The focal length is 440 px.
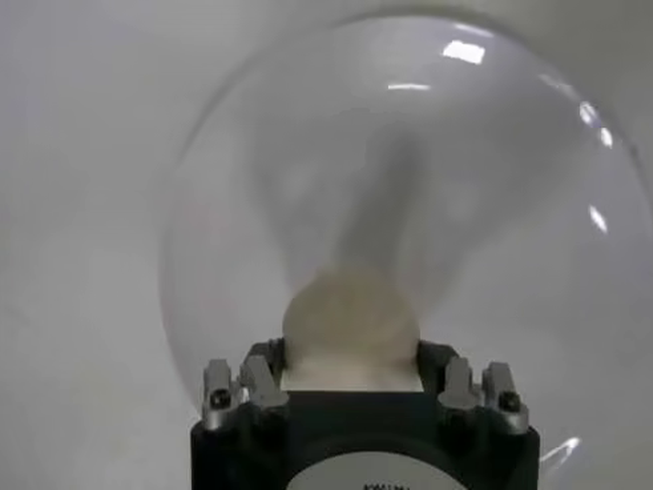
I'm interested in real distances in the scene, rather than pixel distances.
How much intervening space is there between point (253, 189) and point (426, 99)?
12.5 cm

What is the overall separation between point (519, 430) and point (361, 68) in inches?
8.62

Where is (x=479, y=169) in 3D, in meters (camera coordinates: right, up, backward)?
(0.100, 0.049, -0.284)

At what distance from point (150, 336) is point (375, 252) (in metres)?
0.163

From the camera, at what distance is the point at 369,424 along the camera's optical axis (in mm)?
146

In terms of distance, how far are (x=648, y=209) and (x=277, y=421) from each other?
0.265 metres

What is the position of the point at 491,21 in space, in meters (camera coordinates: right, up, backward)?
(0.110, 0.148, -0.288)

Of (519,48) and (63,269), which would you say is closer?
(519,48)

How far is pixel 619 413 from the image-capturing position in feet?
0.960

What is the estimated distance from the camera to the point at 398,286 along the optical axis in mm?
290

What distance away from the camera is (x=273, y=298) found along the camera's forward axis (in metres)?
0.289

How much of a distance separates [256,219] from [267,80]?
8.6cm

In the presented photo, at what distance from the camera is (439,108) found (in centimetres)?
27.9

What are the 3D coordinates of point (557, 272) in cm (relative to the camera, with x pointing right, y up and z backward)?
(15.4, -1.8, -28.7)

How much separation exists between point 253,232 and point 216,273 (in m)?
0.036

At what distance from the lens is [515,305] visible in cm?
29.0

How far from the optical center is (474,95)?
276 millimetres

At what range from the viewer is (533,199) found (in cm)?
28.5

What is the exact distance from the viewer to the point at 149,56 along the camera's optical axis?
29.2cm

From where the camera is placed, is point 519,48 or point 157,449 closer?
point 519,48
